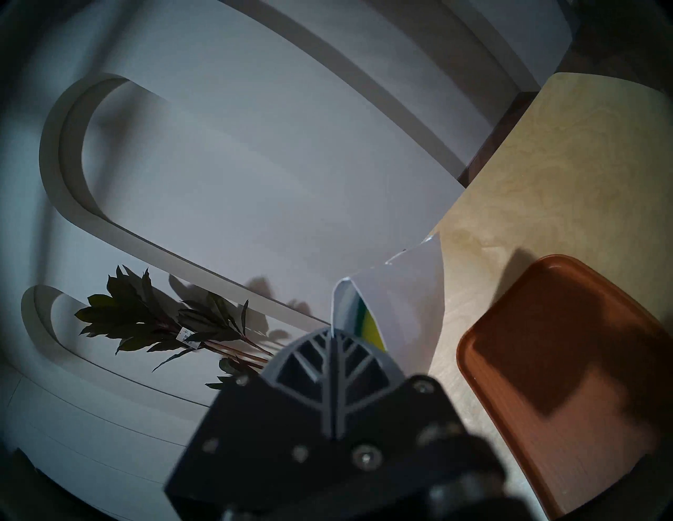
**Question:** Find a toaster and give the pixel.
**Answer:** There isn't a toaster in this view.

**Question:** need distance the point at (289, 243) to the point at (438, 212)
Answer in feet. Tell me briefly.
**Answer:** Approximately 3ft.

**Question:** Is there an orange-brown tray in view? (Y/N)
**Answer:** Y.

